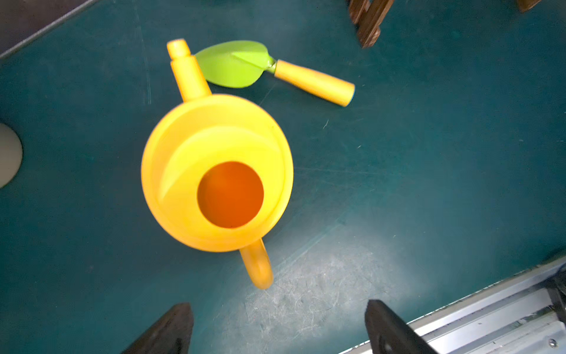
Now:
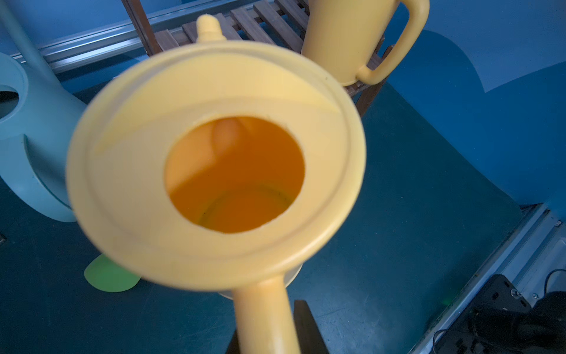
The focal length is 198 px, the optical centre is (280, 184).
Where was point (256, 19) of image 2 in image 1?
out of view
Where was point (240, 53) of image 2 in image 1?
moved
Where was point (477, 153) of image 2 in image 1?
out of view
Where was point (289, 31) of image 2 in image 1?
out of view
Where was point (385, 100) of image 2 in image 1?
out of view
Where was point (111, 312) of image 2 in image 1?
hidden
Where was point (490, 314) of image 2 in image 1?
out of view
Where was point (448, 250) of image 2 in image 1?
out of view
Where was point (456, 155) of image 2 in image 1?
out of view
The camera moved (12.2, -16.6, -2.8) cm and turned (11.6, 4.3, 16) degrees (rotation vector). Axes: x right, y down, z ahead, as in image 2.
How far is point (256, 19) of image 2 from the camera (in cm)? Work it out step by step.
Same point in image 1: out of view, so can't triangulate
Estimated depth ≈ 30.6 cm
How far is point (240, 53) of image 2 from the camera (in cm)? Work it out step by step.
Same point in image 1: it moved, so can't triangulate
Estimated depth ≈ 6.9 cm
